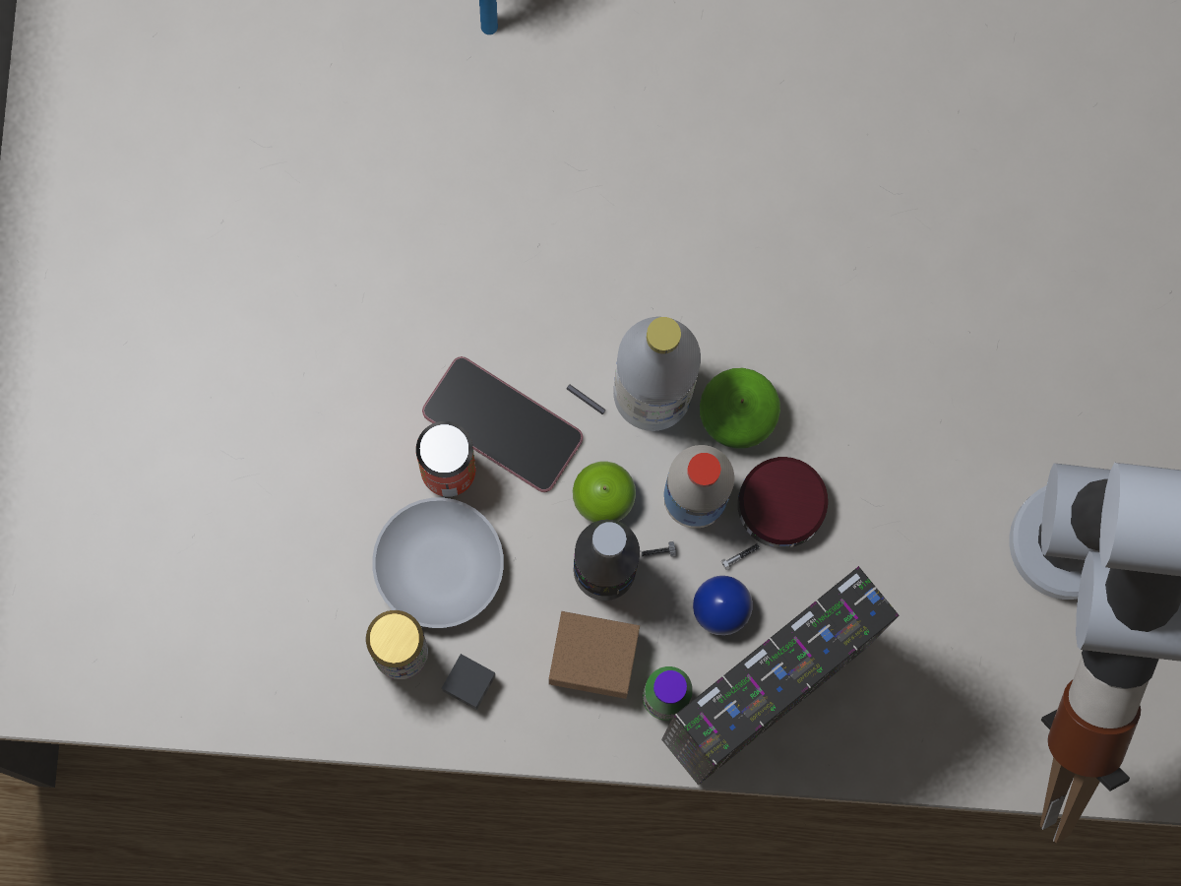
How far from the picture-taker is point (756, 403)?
3.153m

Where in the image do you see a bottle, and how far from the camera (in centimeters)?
(655, 373), 300.0 centimeters

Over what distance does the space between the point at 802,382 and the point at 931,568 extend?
21.9 cm

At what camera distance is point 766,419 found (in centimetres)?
315.9

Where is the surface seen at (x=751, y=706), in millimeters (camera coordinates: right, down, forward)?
(139, 227, 2874)

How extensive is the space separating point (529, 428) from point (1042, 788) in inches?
23.54

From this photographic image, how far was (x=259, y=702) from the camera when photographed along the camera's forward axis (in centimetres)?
317.1

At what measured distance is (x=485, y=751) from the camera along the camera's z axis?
124.68 inches

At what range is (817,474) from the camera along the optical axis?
3180 mm

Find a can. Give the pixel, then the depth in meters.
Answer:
(782, 502), 3.173 meters

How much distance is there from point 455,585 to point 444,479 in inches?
5.56

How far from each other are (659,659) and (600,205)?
0.448m

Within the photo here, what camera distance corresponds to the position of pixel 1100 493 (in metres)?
2.840

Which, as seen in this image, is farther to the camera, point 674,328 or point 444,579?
point 444,579

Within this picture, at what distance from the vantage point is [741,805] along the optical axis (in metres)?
3.918

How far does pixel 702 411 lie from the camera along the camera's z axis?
10.415ft

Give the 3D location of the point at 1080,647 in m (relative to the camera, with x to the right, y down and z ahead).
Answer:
(0.418, 0.174, 2.842)
